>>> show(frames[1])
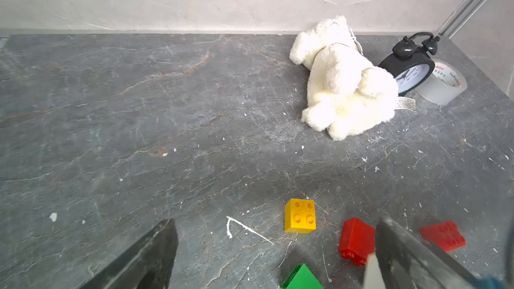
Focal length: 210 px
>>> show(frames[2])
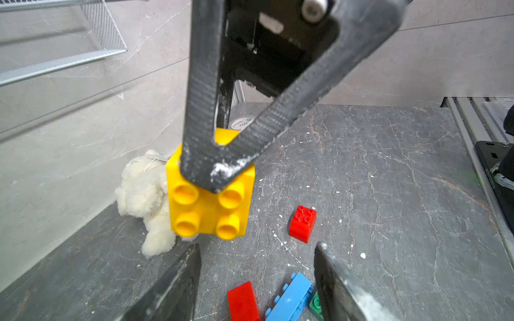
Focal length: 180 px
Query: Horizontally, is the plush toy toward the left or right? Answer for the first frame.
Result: Right.
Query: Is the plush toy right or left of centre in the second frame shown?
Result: Left.
